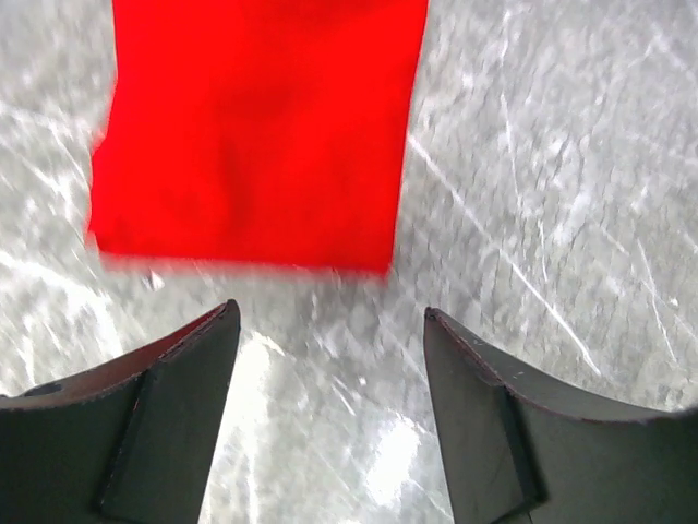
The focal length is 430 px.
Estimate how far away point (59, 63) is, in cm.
31.3
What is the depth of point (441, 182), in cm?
32.2
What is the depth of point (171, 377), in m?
0.09
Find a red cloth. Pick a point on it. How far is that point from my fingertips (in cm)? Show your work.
Where the fingertips would meet: at (330, 315), depth ≈ 14.9 cm
Red cloth: at (251, 147), depth ≈ 29.9 cm
Ahead = object depth − fingertip depth = 29.9 − 14.9 = 15.0 cm
Right of the fingertips ≈ -6.1 cm
Down from the fingertips ≈ -10.0 cm
Total distance = √(ahead² + right² + down²) = √(15.0² + (-6.1)² + (-10.0)²) = 19.0 cm
